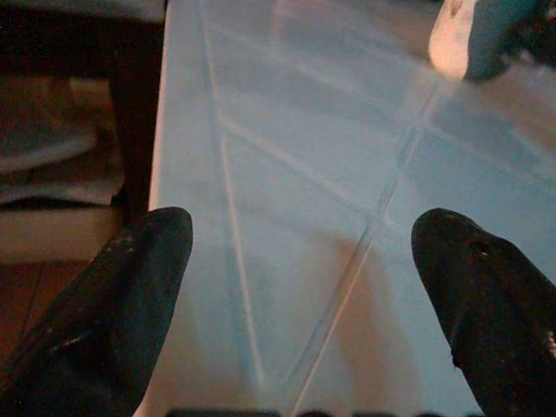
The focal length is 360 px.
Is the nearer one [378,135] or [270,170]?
[270,170]

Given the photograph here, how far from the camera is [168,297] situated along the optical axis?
0.083 meters

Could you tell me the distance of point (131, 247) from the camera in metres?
0.073

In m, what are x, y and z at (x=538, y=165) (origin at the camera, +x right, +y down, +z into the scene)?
(0.168, -0.028, 0.229)

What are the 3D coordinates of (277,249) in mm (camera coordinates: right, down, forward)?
(-1, 16, 140)

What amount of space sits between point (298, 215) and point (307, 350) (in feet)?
0.193

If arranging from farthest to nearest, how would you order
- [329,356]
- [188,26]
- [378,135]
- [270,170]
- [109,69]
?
[109,69] → [188,26] → [378,135] → [270,170] → [329,356]

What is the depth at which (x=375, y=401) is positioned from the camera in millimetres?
108

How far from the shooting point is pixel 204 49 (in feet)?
0.787

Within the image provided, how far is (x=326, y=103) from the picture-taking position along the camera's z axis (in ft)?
0.737

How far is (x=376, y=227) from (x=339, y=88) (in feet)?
0.406

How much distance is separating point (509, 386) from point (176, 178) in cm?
13.4

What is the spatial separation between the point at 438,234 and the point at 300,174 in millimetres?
93

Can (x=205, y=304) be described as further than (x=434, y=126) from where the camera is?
No

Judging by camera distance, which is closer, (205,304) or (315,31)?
(205,304)

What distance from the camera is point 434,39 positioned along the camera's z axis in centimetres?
30.8

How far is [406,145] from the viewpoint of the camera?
0.211 m

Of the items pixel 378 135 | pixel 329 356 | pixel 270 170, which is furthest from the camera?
pixel 378 135

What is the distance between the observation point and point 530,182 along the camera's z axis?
214 millimetres

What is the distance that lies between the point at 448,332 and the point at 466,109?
0.761 feet

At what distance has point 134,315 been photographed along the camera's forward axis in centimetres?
6.6

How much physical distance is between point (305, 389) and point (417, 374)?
0.038 meters

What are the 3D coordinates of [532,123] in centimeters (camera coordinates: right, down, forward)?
(19.3, -6.5, 26.9)
